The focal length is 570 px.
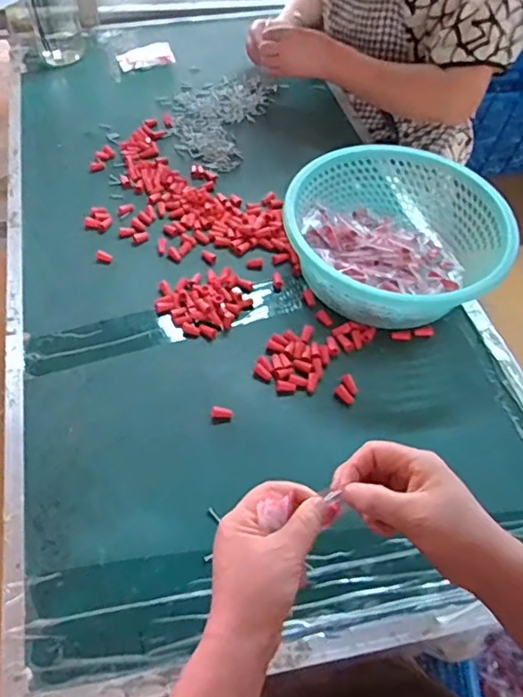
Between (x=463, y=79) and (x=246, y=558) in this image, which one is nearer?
(x=246, y=558)

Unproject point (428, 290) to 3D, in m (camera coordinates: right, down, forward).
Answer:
(0.208, -0.074, 0.748)

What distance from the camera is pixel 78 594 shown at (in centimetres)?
52.6

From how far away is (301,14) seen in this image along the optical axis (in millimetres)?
1113

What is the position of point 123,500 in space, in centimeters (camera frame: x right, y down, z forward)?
(-14.3, 15.7, 57.9)

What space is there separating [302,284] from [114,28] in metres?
0.784

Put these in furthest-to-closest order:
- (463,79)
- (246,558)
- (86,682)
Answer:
(463,79) > (86,682) > (246,558)

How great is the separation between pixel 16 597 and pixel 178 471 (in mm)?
194

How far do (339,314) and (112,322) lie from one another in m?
0.291

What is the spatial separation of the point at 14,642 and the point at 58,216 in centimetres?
56.0

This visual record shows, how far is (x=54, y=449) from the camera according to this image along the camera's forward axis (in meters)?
0.602

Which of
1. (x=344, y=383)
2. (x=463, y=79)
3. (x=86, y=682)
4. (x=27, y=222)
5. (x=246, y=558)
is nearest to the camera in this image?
(x=246, y=558)

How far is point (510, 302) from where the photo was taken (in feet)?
5.768

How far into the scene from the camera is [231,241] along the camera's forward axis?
805 millimetres

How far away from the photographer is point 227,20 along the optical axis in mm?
1235

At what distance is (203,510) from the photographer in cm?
58.4

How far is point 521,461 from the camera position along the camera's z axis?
0.668 meters

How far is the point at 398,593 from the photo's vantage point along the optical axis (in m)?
0.563

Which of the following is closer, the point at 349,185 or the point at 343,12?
the point at 349,185

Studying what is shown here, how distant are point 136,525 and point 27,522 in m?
0.111

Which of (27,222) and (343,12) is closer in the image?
(27,222)

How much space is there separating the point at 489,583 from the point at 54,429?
1.436ft

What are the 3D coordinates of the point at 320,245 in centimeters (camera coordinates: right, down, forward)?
(7.5, -13.8, 76.5)
